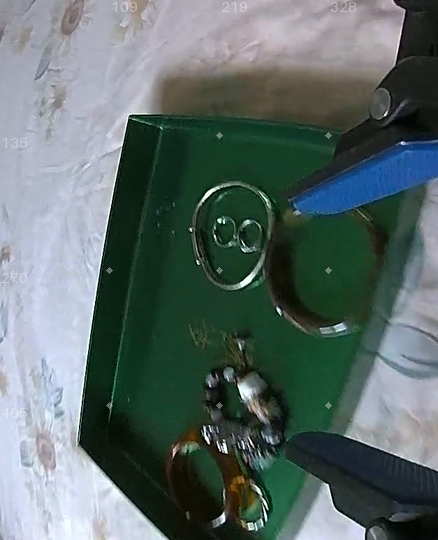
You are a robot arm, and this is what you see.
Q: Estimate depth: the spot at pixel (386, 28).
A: 202 millimeters
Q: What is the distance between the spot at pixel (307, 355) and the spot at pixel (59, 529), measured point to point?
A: 489 millimeters
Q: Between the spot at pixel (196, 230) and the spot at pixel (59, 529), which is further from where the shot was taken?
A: The spot at pixel (59, 529)
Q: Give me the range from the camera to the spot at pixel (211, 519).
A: 276 millimeters
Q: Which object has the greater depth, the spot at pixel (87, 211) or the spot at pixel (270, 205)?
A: The spot at pixel (87, 211)
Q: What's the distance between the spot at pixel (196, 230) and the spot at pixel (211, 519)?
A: 209 millimeters
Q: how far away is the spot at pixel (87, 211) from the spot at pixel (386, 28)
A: 319 millimeters
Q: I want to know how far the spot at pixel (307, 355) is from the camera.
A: 245 millimeters
